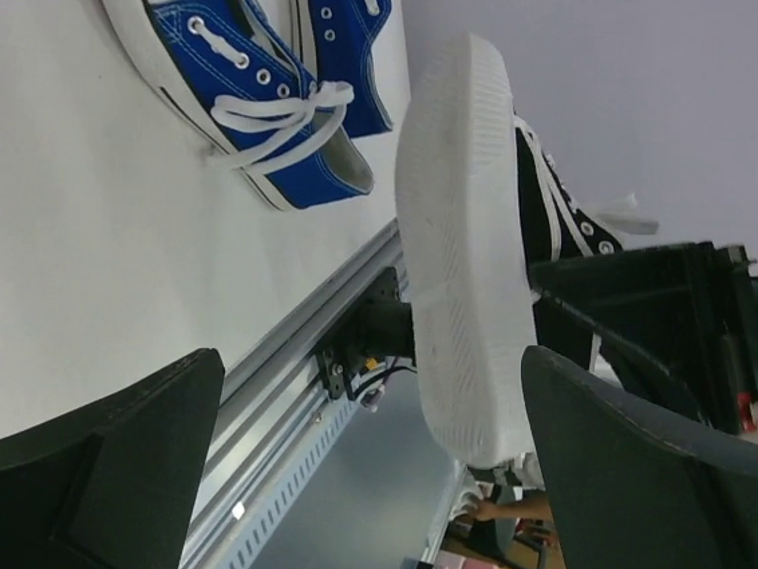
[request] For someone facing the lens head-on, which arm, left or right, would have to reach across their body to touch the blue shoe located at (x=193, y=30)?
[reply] left
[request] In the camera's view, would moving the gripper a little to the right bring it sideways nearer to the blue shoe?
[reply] no
